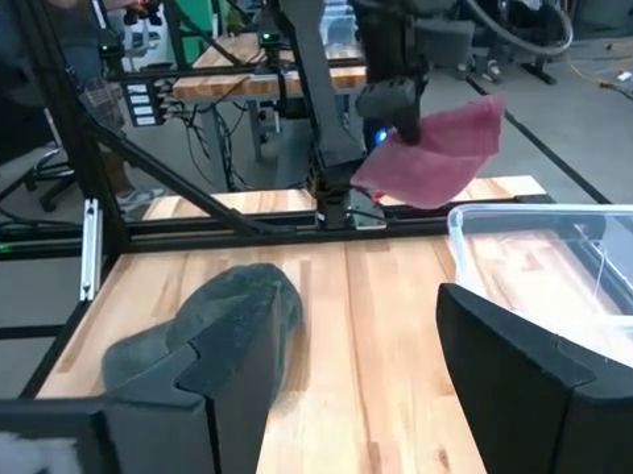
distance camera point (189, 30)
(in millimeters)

Its depth is about 1773 millimeters.

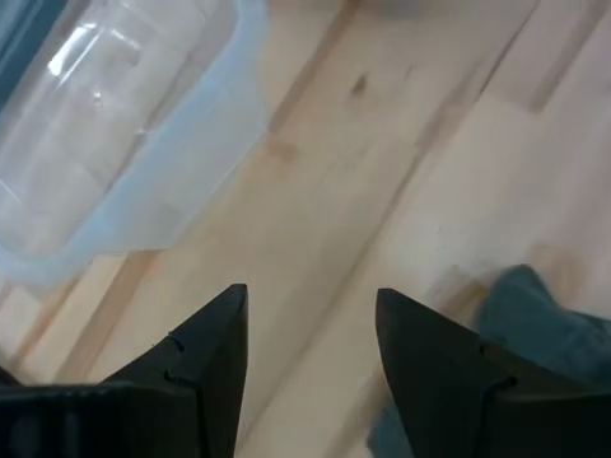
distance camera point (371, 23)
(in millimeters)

Its depth is about 338 millimeters.

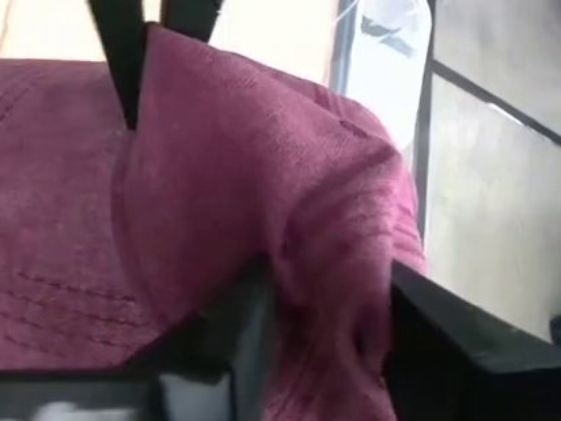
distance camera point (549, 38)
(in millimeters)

Its depth is about 2738 millimeters.

